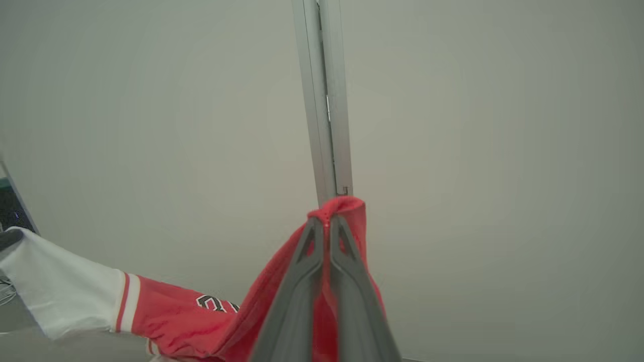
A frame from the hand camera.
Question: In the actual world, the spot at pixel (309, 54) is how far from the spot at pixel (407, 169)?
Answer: 0.253 m.

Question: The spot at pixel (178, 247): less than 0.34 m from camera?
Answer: No.

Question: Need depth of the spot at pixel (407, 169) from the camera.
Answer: 0.425 m.

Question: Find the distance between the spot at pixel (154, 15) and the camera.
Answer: 0.465 m.

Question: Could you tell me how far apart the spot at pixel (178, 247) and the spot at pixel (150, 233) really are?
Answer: 0.099 m.

